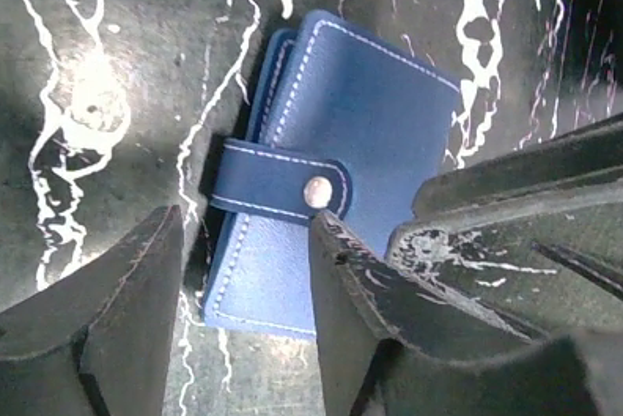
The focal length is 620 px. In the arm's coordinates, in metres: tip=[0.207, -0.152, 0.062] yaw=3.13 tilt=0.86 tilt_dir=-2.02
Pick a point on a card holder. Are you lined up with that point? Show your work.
Card holder: pixel (351, 114)
Spot straight below the gripper: (170, 185)
Gap right in the picture ≈ 0.056 m
Gap up in the picture ≈ 0.023 m
Picture right, in the arm's axes = (cos(yaw), sin(yaw)) = (cos(3.13), sin(3.13)) = (-1.000, 0.012)
Picture up, in the arm's axes = (-sin(yaw), cos(yaw)) = (-0.012, -1.000)
Move = gap right × picture right + gap up × picture up = 0.056 × (-1.000, 0.012) + 0.023 × (-0.012, -1.000) = (-0.056, -0.022) m
Target = tip + move = (0.207, -0.152) + (-0.056, -0.022) = (0.151, -0.174) m
Distance to move = √((-0.056)² + (-0.022)²) = 0.060 m
Lined up (within 0.02 m)? 0.060 ≥ 0.02, so no
